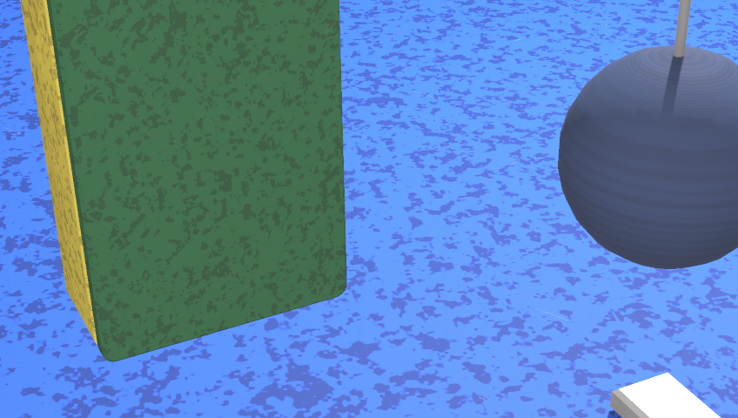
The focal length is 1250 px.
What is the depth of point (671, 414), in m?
0.519
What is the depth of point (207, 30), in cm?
28.6
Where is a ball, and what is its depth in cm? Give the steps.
Position in the image: (656, 157)
Edge pixels: (647, 48), (647, 266)
Size in pixels = 266 − 48 = 218 px
Real size ≈ 6.3 cm
Distance from the camera = focal length × real size ÷ size in pixels = 1250 × 6.3 ÷ 218 = 36.1 cm
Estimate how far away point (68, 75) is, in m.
0.276
